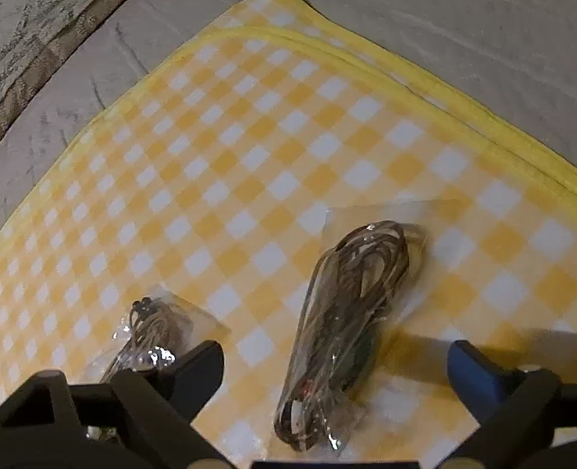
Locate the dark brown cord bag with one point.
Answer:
(346,330)

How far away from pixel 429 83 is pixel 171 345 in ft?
0.80

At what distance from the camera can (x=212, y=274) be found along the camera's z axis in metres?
0.28

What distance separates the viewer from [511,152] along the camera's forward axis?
22.2cm

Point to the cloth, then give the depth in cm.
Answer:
[271,139], 31.4 cm

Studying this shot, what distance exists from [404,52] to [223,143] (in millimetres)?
158

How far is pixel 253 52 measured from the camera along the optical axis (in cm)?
37.4

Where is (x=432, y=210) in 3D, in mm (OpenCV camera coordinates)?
(80, -14, 231)

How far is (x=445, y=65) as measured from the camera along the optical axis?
0.902 feet

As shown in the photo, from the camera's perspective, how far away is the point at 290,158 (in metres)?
0.30

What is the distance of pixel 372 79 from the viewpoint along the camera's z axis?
0.977 feet

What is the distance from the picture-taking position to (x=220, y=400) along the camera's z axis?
0.24 meters

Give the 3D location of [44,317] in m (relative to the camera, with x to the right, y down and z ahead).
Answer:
(-0.231, 0.075, 0.351)

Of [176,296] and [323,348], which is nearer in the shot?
[323,348]

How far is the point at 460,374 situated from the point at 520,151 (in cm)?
16.4

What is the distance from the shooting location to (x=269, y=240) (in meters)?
0.27

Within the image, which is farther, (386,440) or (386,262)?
(386,262)

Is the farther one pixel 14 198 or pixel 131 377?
pixel 14 198
